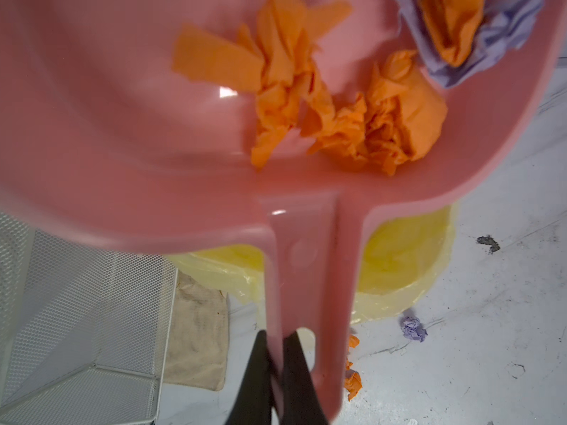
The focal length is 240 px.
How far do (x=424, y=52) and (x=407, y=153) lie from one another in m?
0.028

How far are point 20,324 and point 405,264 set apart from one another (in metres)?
0.348

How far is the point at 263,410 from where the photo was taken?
63 millimetres

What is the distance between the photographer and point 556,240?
0.369 metres

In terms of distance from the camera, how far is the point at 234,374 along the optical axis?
0.407 meters

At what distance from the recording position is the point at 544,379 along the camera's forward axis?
34.9cm

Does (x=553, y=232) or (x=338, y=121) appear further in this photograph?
(x=553, y=232)

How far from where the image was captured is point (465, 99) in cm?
7.7

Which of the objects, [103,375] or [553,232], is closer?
[103,375]

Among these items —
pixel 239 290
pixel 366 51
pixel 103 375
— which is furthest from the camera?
pixel 103 375

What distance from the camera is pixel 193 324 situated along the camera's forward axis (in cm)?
41.7

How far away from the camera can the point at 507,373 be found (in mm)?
355

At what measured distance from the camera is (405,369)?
37.3 centimetres

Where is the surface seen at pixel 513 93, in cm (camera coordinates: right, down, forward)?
(6.3, -3.1, 6.8)

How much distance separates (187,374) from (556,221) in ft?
2.061

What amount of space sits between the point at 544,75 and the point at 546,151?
0.476 m

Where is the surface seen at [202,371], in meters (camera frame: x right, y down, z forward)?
(-0.138, 0.253, 0.408)

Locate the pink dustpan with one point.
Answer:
[91,128]
